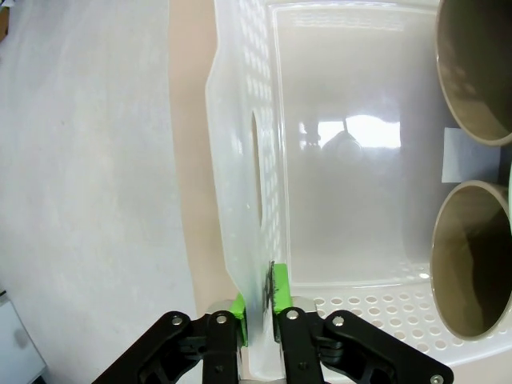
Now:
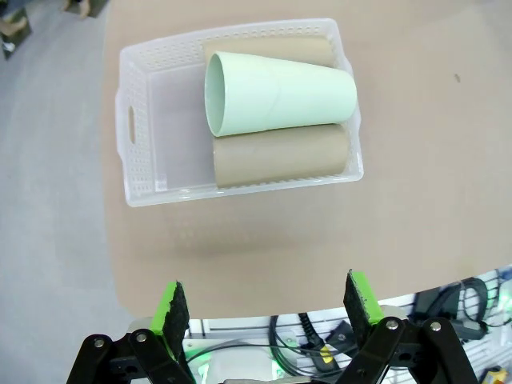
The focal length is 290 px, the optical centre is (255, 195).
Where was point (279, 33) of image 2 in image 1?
out of view
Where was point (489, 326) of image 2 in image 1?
out of view
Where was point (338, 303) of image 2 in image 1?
out of view
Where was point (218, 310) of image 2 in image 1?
out of view
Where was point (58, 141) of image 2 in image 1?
[120, 81]
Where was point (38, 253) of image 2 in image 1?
[98, 205]
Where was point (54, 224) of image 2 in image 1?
[117, 175]
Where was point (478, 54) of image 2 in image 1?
out of view
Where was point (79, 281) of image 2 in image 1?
[144, 238]
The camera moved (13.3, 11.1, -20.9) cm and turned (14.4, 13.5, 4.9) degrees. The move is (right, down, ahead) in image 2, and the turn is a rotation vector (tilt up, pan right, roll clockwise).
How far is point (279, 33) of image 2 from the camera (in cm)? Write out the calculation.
Same point in image 1: out of view, so can't triangulate
Depth ~ 35.0 cm
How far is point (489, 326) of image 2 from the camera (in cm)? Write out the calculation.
Same point in image 1: out of view, so can't triangulate
Depth ~ 55.1 cm
